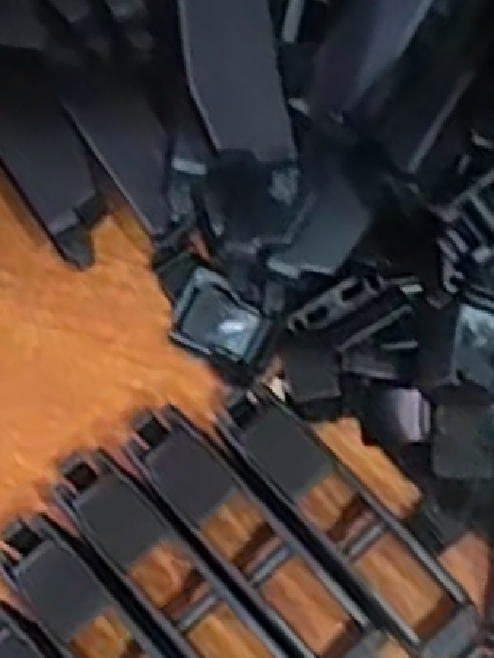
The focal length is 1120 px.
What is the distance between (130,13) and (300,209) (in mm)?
57

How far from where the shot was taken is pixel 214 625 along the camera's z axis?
0.249 metres

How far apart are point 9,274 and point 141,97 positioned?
5.5cm

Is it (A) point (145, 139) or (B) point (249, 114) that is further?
(A) point (145, 139)

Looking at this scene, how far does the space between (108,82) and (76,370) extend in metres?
0.068

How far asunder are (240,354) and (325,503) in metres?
0.040

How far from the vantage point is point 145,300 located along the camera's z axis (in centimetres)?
27.3

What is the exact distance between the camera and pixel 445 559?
0.248 meters

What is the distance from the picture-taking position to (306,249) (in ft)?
0.840

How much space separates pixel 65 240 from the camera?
26.4cm

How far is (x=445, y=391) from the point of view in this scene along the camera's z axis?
0.240 m

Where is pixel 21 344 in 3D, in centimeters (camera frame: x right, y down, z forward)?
(-5.4, 0.4, 27.2)

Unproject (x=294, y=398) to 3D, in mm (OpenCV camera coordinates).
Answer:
(11, 16, 259)

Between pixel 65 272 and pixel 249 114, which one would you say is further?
pixel 65 272

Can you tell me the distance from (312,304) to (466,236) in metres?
0.042

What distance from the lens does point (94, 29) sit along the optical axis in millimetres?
261

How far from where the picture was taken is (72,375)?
268mm

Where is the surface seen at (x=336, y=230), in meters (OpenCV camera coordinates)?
(0.021, -0.023, 0.258)

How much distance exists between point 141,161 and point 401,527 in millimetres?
104

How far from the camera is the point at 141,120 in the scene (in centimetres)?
26.4
